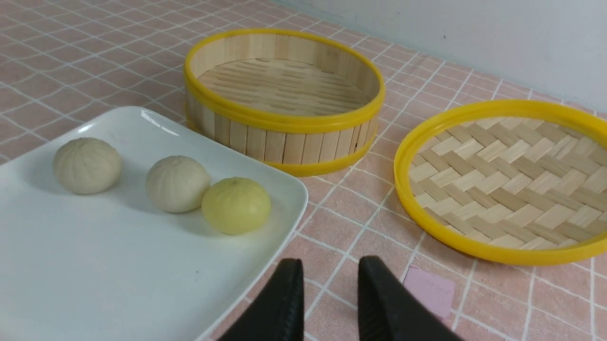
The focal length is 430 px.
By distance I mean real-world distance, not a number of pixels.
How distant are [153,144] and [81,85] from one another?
18.5 cm

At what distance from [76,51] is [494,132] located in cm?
57.5

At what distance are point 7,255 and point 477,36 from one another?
2.291 feet

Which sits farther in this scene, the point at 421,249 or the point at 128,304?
the point at 421,249

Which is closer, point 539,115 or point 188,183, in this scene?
point 188,183

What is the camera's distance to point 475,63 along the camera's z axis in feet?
2.407

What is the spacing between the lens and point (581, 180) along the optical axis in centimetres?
40.7

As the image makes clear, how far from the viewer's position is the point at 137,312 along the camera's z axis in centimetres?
29.9

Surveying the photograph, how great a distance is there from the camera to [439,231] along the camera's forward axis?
37.8 cm

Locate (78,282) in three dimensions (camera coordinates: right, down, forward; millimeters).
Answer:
(-170, 76, 313)

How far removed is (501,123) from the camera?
19.16 inches

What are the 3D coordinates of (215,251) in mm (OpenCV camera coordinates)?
(-79, 59, 347)

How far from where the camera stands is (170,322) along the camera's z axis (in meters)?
0.296

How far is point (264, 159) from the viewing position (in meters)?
0.431

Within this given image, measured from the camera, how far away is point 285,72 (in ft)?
1.858

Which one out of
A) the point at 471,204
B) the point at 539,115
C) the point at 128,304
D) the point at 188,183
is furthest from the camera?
the point at 539,115

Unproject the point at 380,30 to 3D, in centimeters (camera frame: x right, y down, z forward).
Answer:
(12.5, -27.2, 79.3)

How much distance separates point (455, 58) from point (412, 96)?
0.195m

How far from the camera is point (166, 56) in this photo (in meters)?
0.636

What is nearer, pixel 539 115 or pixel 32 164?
pixel 32 164

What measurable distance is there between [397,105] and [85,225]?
1.324 ft

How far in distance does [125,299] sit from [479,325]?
0.258m

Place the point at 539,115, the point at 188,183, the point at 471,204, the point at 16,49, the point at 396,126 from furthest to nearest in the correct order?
the point at 16,49
the point at 396,126
the point at 539,115
the point at 471,204
the point at 188,183
